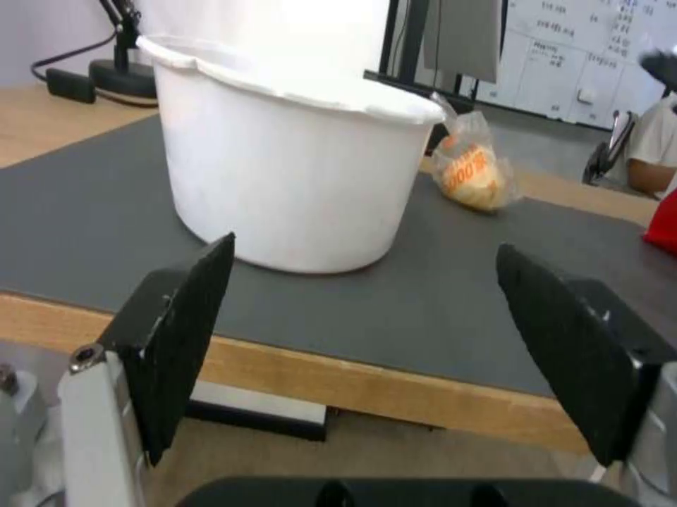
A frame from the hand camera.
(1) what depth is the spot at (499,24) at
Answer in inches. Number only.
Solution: 61.7
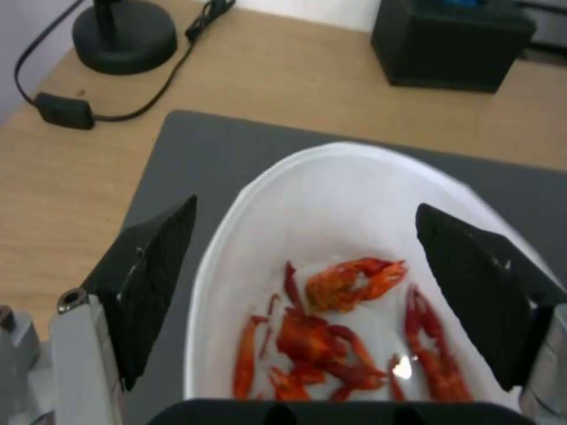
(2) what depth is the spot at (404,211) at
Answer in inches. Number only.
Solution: 9.2
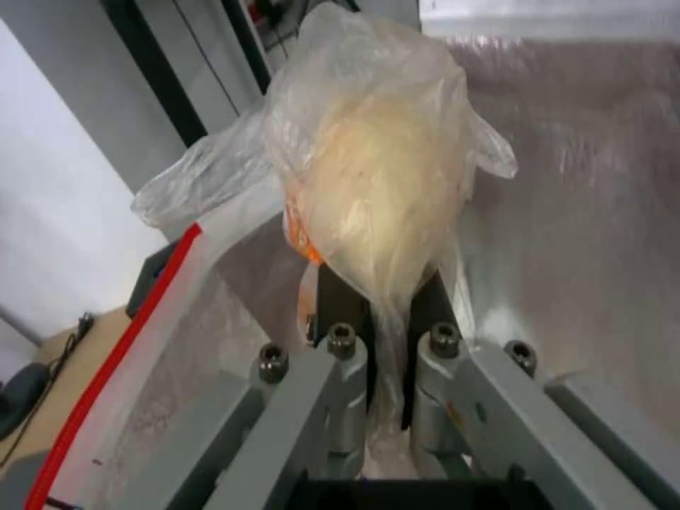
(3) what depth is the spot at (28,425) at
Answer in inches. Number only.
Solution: 29.7
